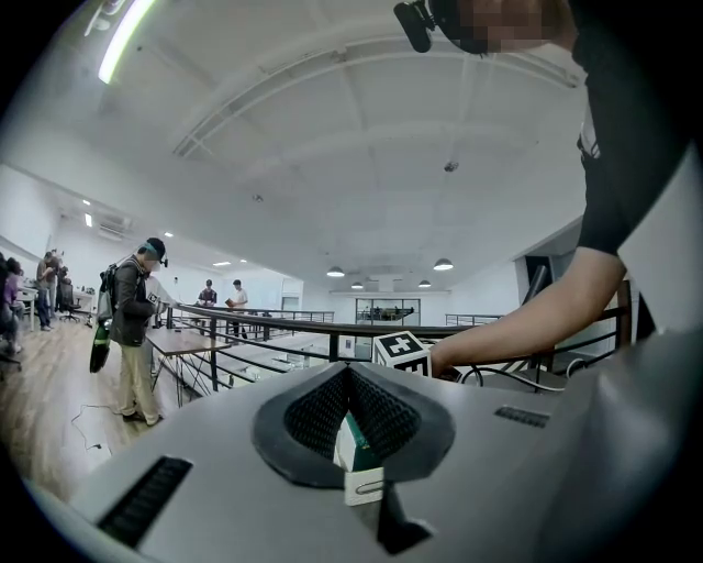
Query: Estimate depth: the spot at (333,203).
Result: 3.72 meters
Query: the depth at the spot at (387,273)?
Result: 6.89 meters
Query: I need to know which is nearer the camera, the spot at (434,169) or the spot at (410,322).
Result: the spot at (434,169)
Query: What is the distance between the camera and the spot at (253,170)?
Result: 2.55 meters
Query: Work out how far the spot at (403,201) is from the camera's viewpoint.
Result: 3.47 meters
